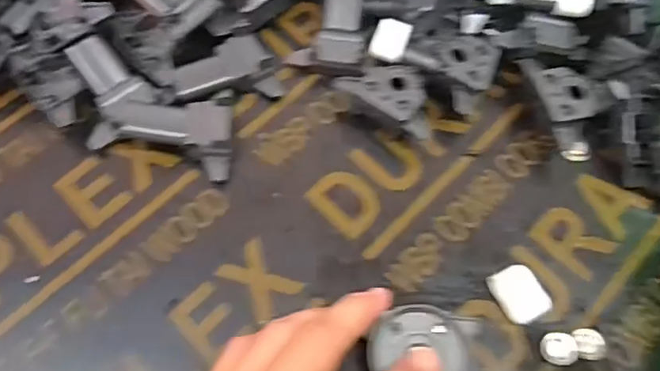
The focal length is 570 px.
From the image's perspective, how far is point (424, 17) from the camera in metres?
0.325

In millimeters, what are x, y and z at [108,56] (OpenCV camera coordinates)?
(-125, -73, 314)

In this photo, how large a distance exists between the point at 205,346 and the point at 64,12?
0.206 metres

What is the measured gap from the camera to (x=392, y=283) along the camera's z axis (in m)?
0.294

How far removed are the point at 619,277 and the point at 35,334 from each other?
11.61 inches

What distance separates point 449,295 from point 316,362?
0.307 ft

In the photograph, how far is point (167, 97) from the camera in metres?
0.312

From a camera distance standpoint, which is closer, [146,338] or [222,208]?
[146,338]

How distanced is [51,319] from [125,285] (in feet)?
0.126

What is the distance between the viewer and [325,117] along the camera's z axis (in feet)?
1.087

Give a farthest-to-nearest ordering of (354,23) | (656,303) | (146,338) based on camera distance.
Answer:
1. (354,23)
2. (656,303)
3. (146,338)

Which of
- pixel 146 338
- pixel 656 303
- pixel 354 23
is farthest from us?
pixel 354 23

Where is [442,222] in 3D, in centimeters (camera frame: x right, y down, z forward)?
(6.0, 2.0, 31.3)

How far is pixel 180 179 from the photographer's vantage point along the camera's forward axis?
12.31 inches

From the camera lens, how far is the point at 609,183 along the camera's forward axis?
32.4cm

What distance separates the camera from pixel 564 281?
0.300 meters

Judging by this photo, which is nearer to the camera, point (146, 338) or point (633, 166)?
point (146, 338)

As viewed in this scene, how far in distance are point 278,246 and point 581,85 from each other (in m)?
0.190

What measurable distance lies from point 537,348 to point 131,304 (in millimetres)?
201

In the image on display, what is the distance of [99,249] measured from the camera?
291 mm

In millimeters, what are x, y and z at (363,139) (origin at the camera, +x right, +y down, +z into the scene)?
(19, -27, 331)

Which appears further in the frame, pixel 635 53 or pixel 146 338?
pixel 635 53

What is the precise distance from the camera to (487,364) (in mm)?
283
